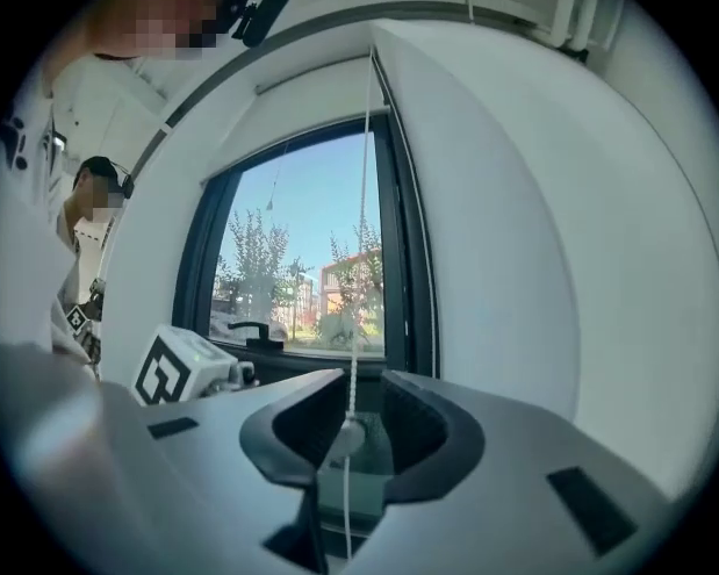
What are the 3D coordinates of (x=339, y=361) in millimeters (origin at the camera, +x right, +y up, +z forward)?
(-37, -140, 315)

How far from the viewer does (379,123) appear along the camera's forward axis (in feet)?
1.342

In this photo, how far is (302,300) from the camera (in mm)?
411

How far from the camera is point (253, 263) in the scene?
1.539 feet

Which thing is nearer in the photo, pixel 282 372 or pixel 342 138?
pixel 282 372

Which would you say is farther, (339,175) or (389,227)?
(339,175)

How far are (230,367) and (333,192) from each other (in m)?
0.460

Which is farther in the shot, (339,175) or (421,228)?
(339,175)

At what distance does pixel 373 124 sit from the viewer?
417 mm

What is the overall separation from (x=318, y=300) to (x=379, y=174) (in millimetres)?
330

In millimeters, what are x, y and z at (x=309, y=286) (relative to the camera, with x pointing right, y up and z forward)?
(-120, 3, 412)

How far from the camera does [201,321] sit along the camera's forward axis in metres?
0.467

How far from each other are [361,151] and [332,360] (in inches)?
22.19

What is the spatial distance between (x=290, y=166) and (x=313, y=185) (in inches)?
6.02

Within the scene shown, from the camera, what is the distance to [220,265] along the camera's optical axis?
1.666 ft

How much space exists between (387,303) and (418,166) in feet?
0.916

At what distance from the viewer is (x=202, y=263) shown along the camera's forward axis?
19.36 inches

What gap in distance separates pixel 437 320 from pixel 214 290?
0.655 meters

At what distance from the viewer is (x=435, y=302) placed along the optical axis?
9.83 inches

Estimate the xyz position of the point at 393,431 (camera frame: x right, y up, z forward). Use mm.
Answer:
(19, -83, 84)

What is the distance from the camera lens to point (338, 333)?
1.225 ft
